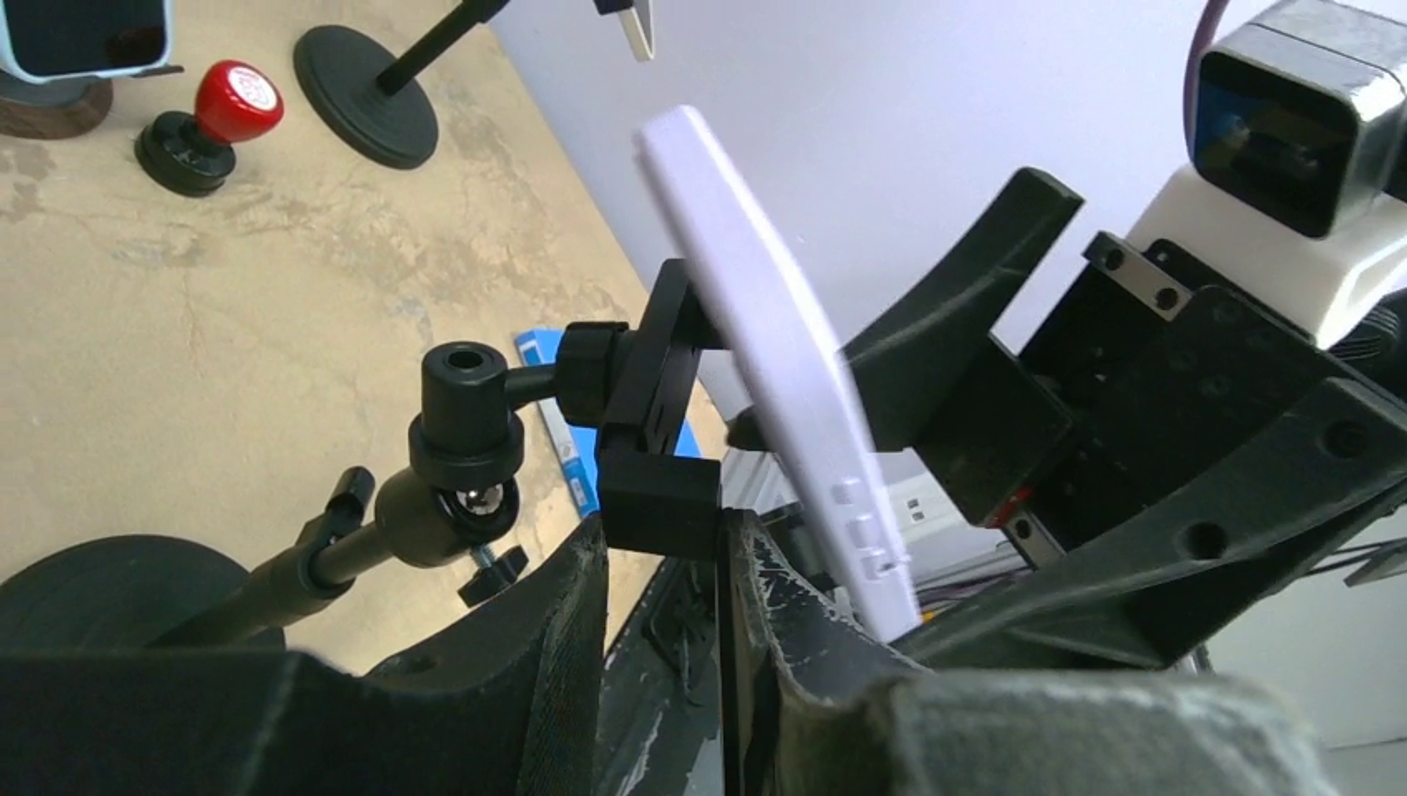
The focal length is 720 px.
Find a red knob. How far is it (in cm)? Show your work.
Position in the image: (236, 98)
Edge pixels: (205, 133), (262, 76)
Span in pixels = sqrt((262 - 205)**2 + (133 - 76)**2) = 81 px
Real span ~ 4.1 cm
Distance from the camera = focal length * real span / span in pixels = 720 * 4.1 / 81 = 36.4 cm
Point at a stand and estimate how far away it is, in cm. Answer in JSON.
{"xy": [359, 83], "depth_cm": 51.7}
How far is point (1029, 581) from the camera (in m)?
0.159
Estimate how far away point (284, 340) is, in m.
0.403
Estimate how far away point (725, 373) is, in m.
0.886
